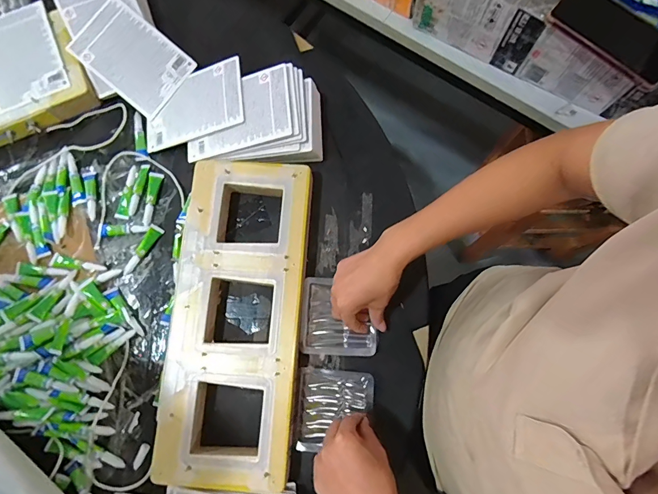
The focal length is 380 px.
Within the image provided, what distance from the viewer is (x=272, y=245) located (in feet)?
1.706

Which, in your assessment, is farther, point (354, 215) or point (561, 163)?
point (354, 215)

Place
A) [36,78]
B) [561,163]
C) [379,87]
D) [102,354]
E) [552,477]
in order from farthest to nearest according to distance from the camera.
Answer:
[379,87], [36,78], [102,354], [561,163], [552,477]

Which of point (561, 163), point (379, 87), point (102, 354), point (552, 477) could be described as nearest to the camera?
point (552, 477)

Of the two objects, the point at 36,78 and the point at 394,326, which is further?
the point at 36,78

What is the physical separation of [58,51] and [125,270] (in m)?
0.361

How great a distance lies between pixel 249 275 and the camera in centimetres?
51.3

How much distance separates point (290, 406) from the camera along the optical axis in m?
0.481

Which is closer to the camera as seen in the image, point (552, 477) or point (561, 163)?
point (552, 477)

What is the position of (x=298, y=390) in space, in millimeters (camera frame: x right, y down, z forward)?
(-41, 190, 494)

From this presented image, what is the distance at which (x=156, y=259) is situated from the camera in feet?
1.838

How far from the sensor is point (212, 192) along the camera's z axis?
53.8 centimetres

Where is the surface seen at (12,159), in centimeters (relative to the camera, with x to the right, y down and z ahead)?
(-49.5, -13.7, 59.6)

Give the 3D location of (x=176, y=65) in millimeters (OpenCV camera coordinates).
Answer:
(-238, -284, 596)

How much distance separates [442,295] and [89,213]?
58.1 cm

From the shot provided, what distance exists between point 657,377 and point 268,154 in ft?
1.593

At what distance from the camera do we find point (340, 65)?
137.3 centimetres

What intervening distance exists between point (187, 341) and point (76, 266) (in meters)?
0.210

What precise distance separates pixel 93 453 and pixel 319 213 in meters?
0.440

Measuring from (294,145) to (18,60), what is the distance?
1.486 feet

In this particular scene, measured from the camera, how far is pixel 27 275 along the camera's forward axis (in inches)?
21.27

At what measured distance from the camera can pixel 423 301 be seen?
533 millimetres

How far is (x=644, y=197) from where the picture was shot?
0.837 ft
